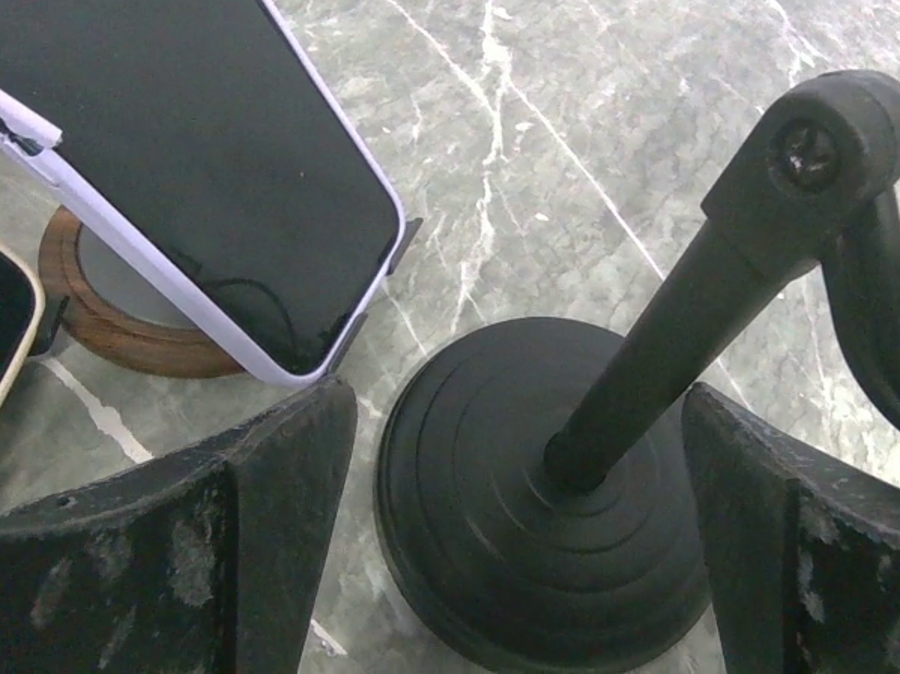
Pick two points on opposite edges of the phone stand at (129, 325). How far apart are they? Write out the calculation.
True size ≈ 6.1 cm
Opposite edges: (41, 246), (186, 377)
Apparent size = √((186 - 41)² + (377 - 246)²) = 195 px
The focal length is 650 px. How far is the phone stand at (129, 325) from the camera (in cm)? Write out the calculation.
Distance from the camera = focal length × true size / apparent size = 650 × 6.1 / 195 = 20.3 cm
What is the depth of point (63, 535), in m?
0.06
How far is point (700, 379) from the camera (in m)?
0.24
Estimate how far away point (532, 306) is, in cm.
24.2
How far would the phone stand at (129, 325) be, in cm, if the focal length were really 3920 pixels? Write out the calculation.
Distance from the camera = focal length × true size / apparent size = 3920 × 6.1 / 195 = 122.6 cm
